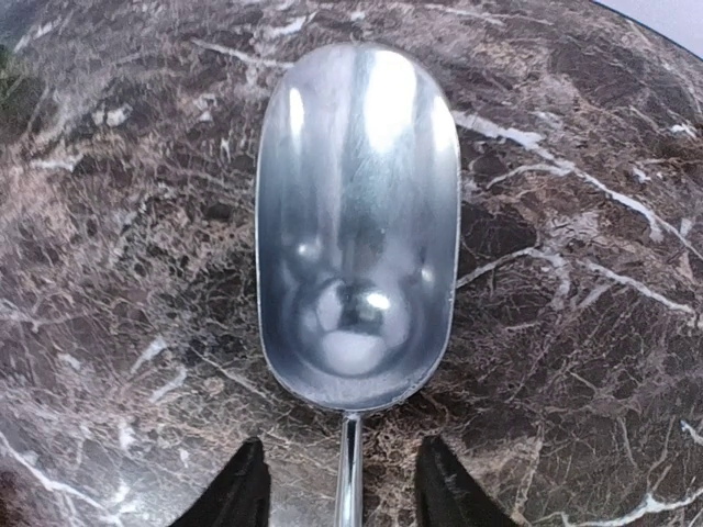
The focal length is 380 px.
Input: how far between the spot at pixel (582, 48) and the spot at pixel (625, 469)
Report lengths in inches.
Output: 9.4
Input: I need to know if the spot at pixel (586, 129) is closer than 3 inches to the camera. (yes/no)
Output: no
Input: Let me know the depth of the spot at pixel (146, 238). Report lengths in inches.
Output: 6.2
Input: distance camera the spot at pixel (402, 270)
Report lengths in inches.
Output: 4.1
